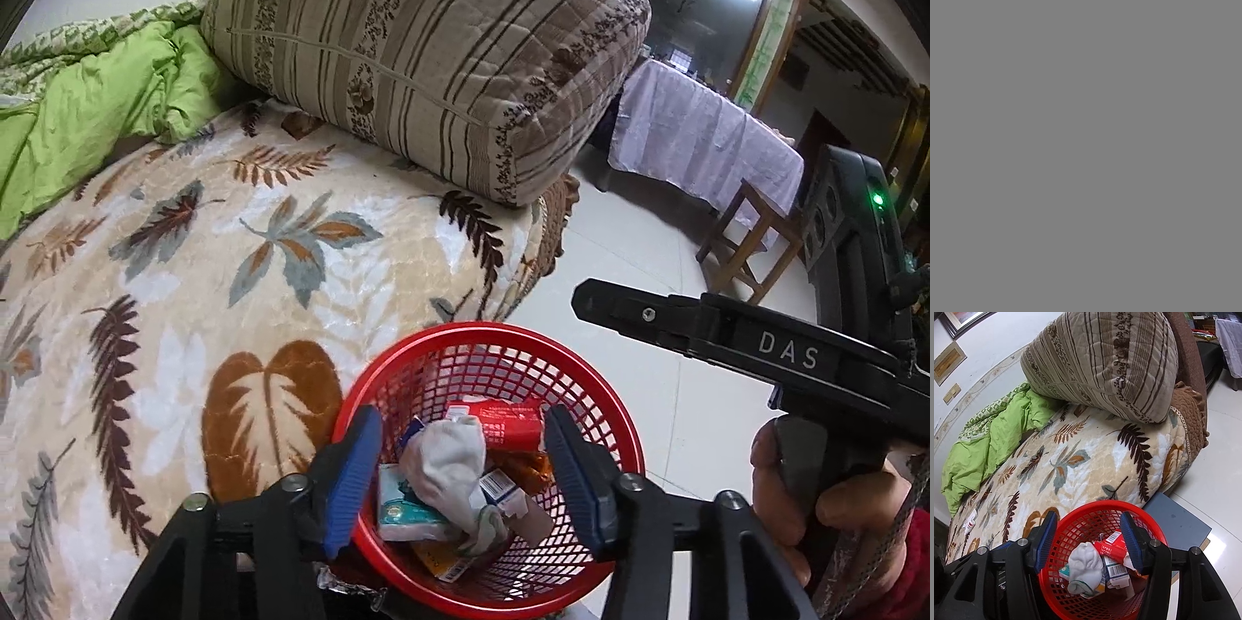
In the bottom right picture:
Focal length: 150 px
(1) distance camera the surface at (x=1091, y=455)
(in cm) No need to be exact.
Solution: 34 centimeters
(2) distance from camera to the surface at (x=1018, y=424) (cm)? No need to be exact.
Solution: 72 centimeters
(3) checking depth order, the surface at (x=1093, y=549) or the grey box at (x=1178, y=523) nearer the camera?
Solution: the surface at (x=1093, y=549)
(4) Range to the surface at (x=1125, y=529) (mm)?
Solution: 99 millimeters
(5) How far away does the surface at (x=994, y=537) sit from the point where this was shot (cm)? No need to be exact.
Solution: 32 centimeters
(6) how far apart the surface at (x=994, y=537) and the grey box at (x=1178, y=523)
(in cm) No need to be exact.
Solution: 51 centimeters
